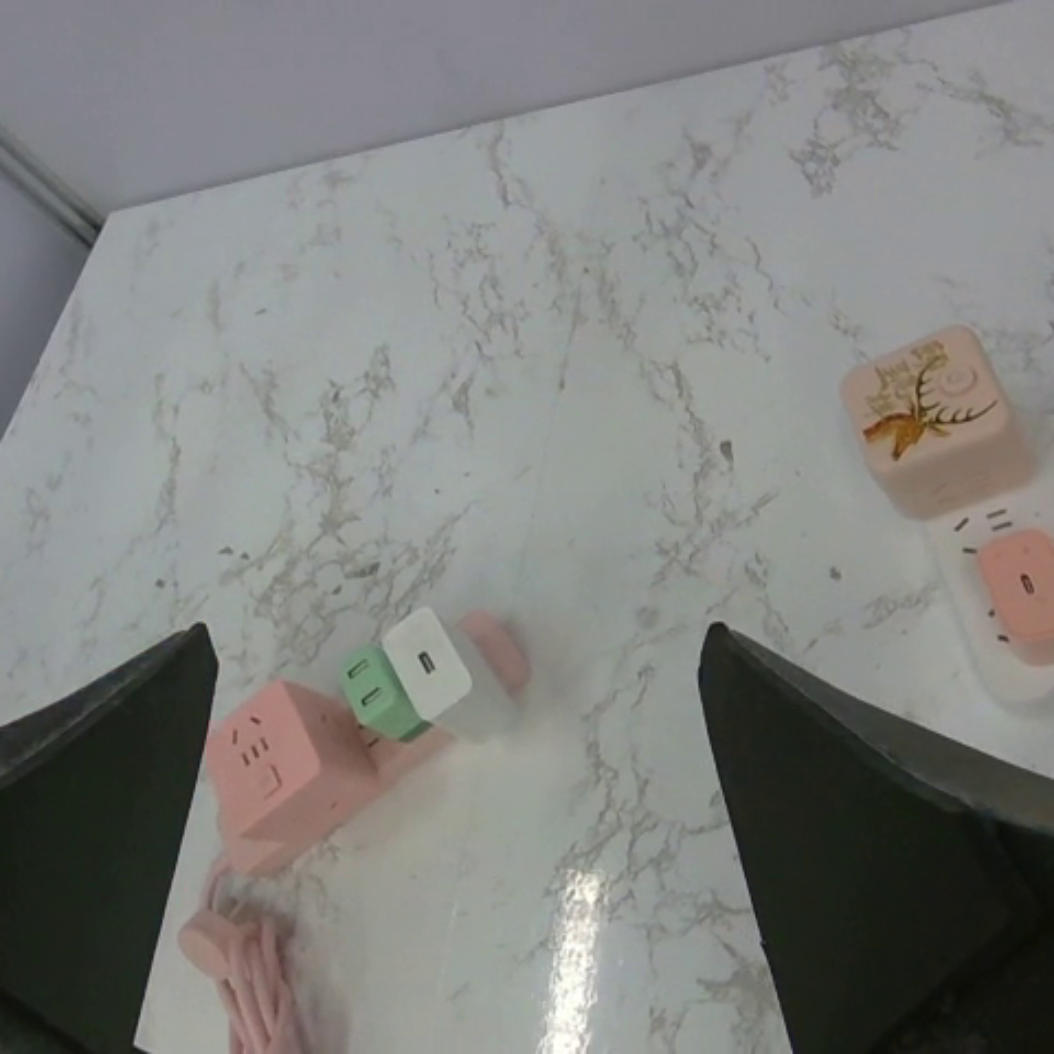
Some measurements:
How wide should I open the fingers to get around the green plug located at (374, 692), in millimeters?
~27mm
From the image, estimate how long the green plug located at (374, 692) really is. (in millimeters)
~54mm
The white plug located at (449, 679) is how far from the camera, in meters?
~0.405m
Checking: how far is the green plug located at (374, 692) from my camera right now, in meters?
~0.433m
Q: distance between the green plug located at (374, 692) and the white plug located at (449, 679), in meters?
~0.048m
